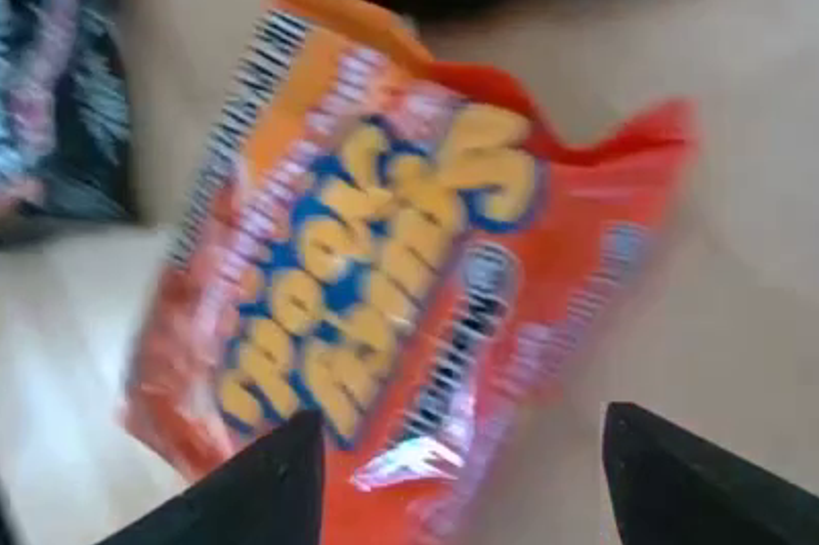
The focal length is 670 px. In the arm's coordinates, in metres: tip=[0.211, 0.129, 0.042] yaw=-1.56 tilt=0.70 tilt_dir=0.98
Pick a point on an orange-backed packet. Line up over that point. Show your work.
Orange-backed packet: pixel (410, 248)
Going straight down, the gripper lands at: (525, 424)
Gap right in the picture ≈ -0.021 m
Gap up in the picture ≈ 0.034 m
Picture right, in the arm's axes = (cos(yaw), sin(yaw)) = (cos(-1.56), sin(-1.56)) = (0.011, -1.000)
Picture up, in the arm's axes = (-sin(yaw), cos(yaw)) = (1.000, 0.011)
Move = gap right * picture right + gap up * picture up = -0.021 * (0.011, -1.000) + 0.034 * (1.000, 0.011) = (0.034, 0.021) m
Target = tip + move = (0.211, 0.129) + (0.034, 0.021) = (0.245, 0.150) m
Distance to move = sqrt(0.034^2 + 0.021^2) = 0.040 m
Lined up to begin with (within 0.02 m)? 0.040 >= 0.02, so no
